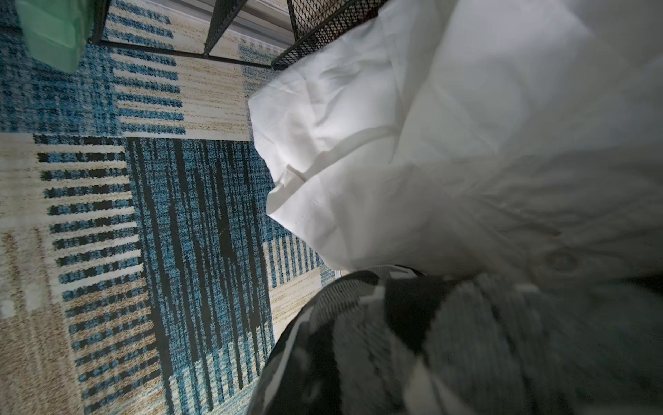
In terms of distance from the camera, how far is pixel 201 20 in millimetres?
295

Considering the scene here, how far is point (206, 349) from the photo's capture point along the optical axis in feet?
0.961

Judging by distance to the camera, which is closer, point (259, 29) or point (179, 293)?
point (179, 293)

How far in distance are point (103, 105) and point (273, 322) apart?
327mm

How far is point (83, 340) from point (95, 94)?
22.2 cm

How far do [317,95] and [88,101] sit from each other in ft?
0.773

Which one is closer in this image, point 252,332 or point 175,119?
point 175,119

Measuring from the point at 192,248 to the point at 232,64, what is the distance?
24.1 cm

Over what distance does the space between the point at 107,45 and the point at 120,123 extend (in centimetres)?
7.0

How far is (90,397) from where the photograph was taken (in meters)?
0.221

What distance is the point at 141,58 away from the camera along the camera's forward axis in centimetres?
25.4

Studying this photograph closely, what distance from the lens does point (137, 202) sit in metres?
0.249

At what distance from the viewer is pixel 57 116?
211 mm

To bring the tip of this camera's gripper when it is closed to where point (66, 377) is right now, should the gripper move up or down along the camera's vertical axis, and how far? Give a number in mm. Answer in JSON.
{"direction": "down", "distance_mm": 99}

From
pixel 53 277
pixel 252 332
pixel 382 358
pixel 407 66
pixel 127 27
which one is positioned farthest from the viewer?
pixel 252 332

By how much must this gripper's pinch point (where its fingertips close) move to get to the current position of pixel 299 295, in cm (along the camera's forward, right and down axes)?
(30.0, -4.1, 9.9)

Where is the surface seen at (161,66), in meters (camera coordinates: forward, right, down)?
(0.267, -0.187, -0.146)

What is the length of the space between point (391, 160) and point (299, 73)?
0.274ft

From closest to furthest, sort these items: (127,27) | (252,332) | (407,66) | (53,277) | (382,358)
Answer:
(382,358), (407,66), (53,277), (127,27), (252,332)

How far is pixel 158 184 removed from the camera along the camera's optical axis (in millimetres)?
262

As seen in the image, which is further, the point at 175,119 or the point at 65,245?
the point at 175,119

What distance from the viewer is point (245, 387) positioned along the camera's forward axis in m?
0.061

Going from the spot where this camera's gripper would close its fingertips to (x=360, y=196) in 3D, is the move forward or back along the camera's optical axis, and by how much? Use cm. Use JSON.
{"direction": "forward", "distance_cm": 6.4}

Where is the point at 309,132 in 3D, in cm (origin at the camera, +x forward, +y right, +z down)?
(16.5, -1.0, -4.7)

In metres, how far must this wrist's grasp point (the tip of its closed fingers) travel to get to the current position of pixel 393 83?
0.129

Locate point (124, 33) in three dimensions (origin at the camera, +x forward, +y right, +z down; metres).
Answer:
(0.244, -0.210, -0.168)

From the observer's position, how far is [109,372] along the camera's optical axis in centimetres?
23.1
